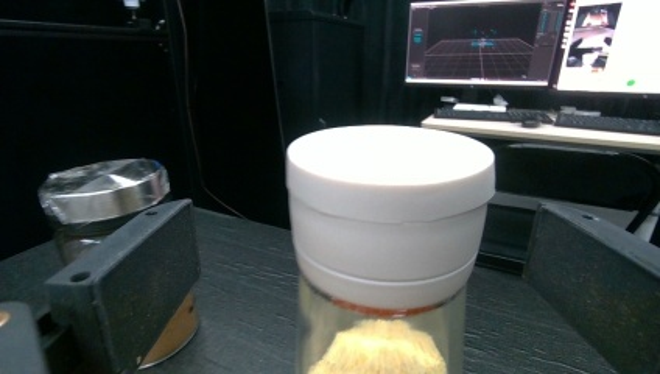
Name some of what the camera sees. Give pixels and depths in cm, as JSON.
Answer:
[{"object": "monitors", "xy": [537, 42], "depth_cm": 140.3}, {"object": "white lid", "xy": [391, 203], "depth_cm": 7.4}]

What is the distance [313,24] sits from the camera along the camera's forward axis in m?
1.363

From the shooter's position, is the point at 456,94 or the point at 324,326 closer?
the point at 324,326

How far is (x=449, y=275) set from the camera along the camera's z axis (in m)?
0.087

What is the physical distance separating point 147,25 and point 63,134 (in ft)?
1.580

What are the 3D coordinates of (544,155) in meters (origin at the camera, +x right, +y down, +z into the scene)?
(0.569, -0.088, 0.890)

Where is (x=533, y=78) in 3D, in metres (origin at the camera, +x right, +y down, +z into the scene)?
(0.884, -0.475, 1.455)

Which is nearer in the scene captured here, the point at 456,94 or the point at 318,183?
the point at 318,183

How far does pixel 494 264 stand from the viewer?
1049mm

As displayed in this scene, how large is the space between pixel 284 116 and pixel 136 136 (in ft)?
1.990

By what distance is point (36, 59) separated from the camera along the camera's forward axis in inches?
36.63

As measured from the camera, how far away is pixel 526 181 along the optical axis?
95.2cm

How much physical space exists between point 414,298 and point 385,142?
44 mm

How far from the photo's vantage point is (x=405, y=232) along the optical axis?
7.7 centimetres

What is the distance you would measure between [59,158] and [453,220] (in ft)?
4.176

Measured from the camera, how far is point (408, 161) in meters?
0.085

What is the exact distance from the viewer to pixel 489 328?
0.683 feet

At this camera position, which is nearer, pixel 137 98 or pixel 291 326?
pixel 291 326
